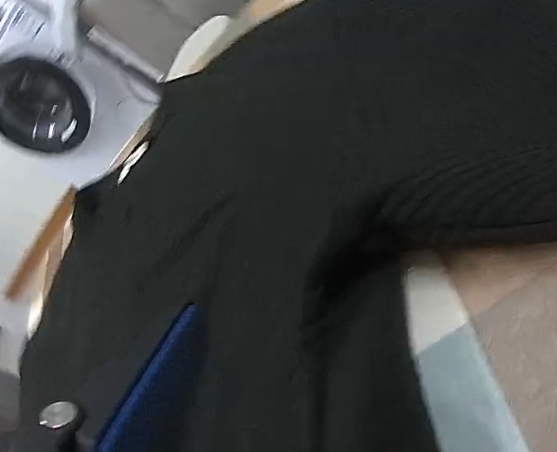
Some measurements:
Input: Please give distance of pixel (261, 46) from pixel (285, 382). Give it in centimetres.
Output: 24.8
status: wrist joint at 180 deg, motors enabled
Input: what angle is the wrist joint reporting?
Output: 180 deg
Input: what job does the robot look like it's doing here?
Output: Probably handling or folding laundry
Input: distance camera pixel (285, 382)
Give it in centimetres.
Output: 22.3
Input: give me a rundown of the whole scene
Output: Black fabric, apparently a piece of clothing, fills most of the tilted view, with a fold running through it on the right. Under it on the right is a surface patterned in beige, white and pale blue, and a white front-loading washing machine is at the top left. A dark blue strip and a round silver piece show at the bottom left, possibly part of the gripper.
Input: Under 300 centimetres from the camera, the washing machine near (37, 102)?
Output: yes
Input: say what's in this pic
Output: A close, tilted view of a black garment spread over a patterned surface, with a white front-loading washing machine in the top left corner.
Input: how far is the washing machine near (37, 102) from pixel (405, 105) in real life
Give it in centimetres.
Output: 211.9
